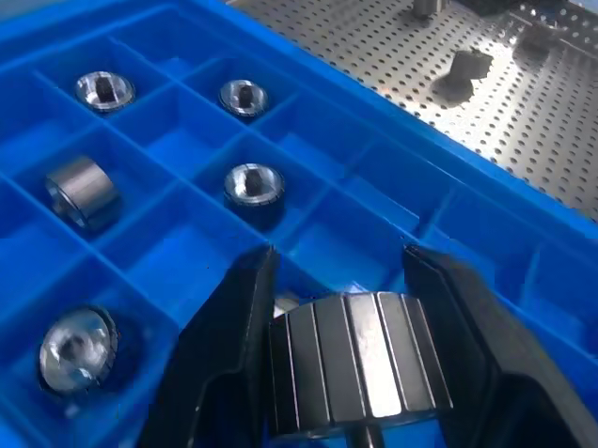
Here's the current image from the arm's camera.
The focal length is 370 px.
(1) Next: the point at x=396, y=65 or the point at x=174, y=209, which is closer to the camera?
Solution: The point at x=174, y=209, by the look of it.
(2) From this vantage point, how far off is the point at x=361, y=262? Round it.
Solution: It's roughly 0.21 meters from the lens.
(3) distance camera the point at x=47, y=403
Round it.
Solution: Its depth is about 0.14 meters.
